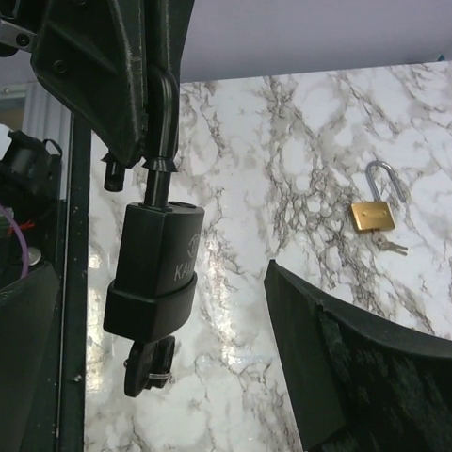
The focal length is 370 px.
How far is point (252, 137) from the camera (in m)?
0.65
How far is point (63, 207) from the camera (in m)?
0.61
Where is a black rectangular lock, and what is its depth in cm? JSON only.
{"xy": [152, 289], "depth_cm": 12.7}
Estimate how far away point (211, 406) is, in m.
0.47
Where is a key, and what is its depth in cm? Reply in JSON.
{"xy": [384, 245], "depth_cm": 55.3}
